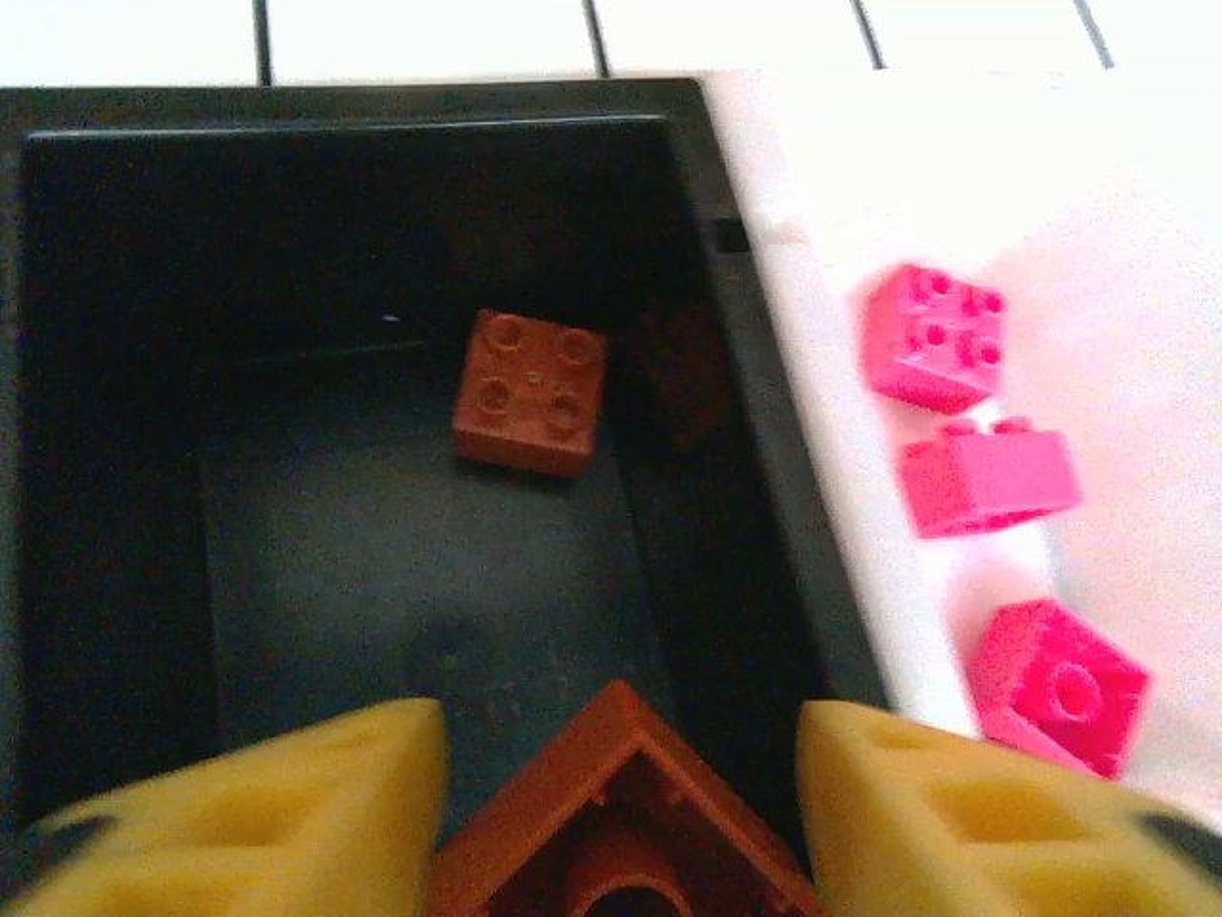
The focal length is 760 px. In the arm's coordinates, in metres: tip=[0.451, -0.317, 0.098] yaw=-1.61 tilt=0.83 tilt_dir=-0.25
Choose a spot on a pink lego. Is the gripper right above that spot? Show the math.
Pink lego: at (1058, 696)
Spot straight below the gripper: (531, 737)
Error right in the image: about 0.123 m
Error up in the image: about 0.010 m
Image right, in the arm's axes = (cos(yaw), sin(yaw)) = (cos(-1.61), sin(-1.61)) = (-0.039, -0.999)
Image up, in the arm's axes = (-sin(yaw), cos(yaw)) = (0.999, -0.039)
Move = error right * image right + error up * image up = 0.123 * (-0.039, -0.999) + 0.010 * (0.999, -0.039) = (0.005, -0.123) m
Target = tip + move = (0.451, -0.317) + (0.005, -0.123) = (0.456, -0.440) m
Length of the move = sqrt(0.005^2 + (-0.123)^2) = 0.123 m
Lined up (within 0.02 m)? 0.123 >= 0.02, so no
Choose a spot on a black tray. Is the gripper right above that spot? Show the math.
Black tray: at (256, 549)
Spot straight below the gripper: (531, 737)
Error right in the image: about -0.064 m
Error up in the image: about 0.040 m
Image right, in the arm's axes = (cos(yaw), sin(yaw)) = (cos(-1.61), sin(-1.61)) = (-0.039, -0.999)
Image up, in the arm's axes = (-sin(yaw), cos(yaw)) = (0.999, -0.039)
Move = error right * image right + error up * image up = -0.064 * (-0.039, -0.999) + 0.040 * (0.999, -0.039) = (0.042, 0.062) m
Target = tip + move = (0.451, -0.317) + (0.042, 0.062) = (0.493, -0.255) m
Length of the move = sqrt(0.042^2 + 0.062^2) = 0.075 m
Lined up (within 0.02 m)? 0.075 >= 0.02, so no
